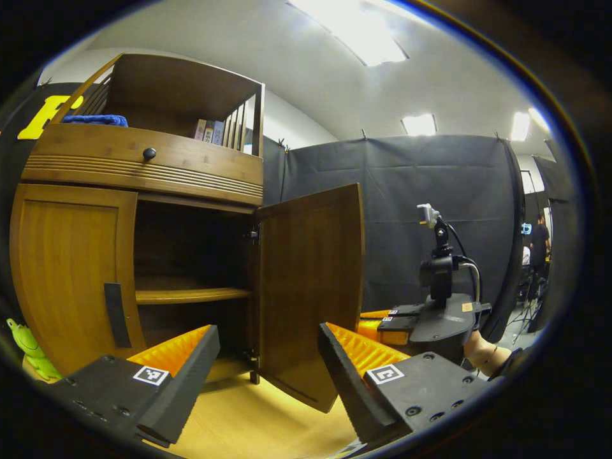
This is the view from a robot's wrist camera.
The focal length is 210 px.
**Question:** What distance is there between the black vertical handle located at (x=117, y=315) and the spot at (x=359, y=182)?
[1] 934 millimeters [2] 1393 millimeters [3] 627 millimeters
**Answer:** [2] 1393 millimeters

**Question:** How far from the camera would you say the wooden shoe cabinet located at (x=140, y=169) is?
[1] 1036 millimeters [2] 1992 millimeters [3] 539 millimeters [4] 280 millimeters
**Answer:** [4] 280 millimeters

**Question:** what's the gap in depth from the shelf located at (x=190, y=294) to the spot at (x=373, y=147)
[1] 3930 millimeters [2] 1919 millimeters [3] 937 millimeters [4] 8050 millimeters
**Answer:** [3] 937 millimeters

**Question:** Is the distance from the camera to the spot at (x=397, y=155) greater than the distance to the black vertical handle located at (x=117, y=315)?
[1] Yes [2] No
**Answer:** [1] Yes

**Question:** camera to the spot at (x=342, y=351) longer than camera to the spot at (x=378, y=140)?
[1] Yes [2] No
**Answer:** [2] No

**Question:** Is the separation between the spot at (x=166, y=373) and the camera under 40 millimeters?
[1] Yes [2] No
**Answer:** [2] No

